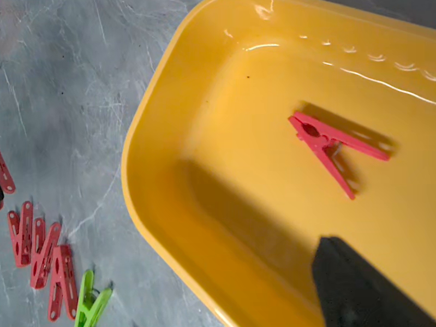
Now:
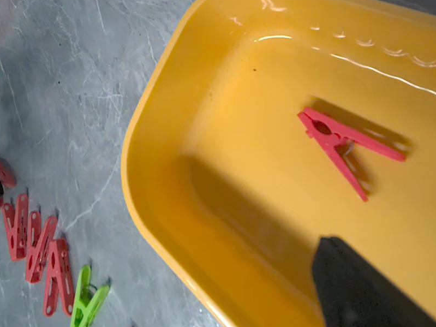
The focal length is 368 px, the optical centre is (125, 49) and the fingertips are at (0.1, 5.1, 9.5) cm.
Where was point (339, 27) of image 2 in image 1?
[325, 35]
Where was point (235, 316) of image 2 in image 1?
[235, 315]
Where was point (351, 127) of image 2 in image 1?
[338, 129]
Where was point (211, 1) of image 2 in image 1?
[205, 12]
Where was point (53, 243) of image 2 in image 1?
[56, 249]
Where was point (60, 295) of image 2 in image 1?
[64, 300]
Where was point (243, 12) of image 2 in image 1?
[235, 22]
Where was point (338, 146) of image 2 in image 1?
[326, 147]
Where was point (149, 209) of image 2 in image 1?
[149, 212]
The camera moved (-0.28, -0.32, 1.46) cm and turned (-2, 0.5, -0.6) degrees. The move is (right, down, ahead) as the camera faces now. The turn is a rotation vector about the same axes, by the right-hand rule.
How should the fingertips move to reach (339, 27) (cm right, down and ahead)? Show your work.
In image 1: (325, 35)
Lens distortion: small
Corrected for the turn = (325, 35) rotated by (2, -0.5, 0.6) degrees = (321, 24)
Disparity in x = 321 - 339 = -18 px
Pixels from centre = 321 - 125 = 196 px
Depth = (focal length * move right - pixels from centre * move ahead) / disparity = (368 * (-0.28) - 196 * 1.46) / (-18) = (-103.04 - 286.16) / (-18) = -389.2 / (-18) = 21.6 cm
Right of the camera = (x - centre x) * depth / focal length = (339 - 125) * 21.6 / 368 = 12.6 cm
Down from the camera = (y - centre y) * depth / focal length = (27 - 49) * 21.6 / 368 = -1.3 cm
From the fingertips = (right, down, depth) - fingertips = (12.6, -1.3, 21.6) - (0.1, 5.1, 9.5) = (12.5, -6.4, 12.1) cm
Between the fingers? no
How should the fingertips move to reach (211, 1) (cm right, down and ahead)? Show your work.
In image 1: (205, 12)
Lens distortion: small
Corrected for the turn = (205, 12) rotated by (2, -0.5, 0.6) degrees = (202, 0)
Disparity in x = 202 - 211 = -9 px, too small to triangulate
Depth ≈ 23.7 cm
Right of the camera ≈ 5.6 cm
Down from the camera ≈ -2.8 cm
From the fingertips = (right, down, depth) - fingertips = (5.6, -2.8, 23.7) - (0.1, 5.1, 9.5) = (5.5, -7.9, 14.2) cm
Between the fingers? no
